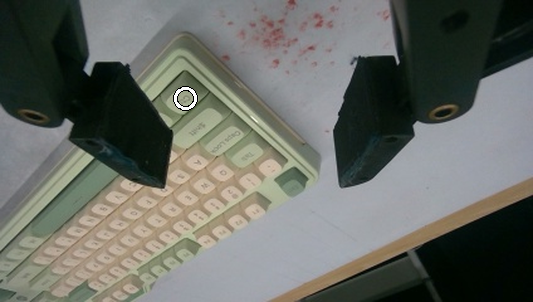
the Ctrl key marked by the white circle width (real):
0.9 inches.
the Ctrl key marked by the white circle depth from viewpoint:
6.0 inches.
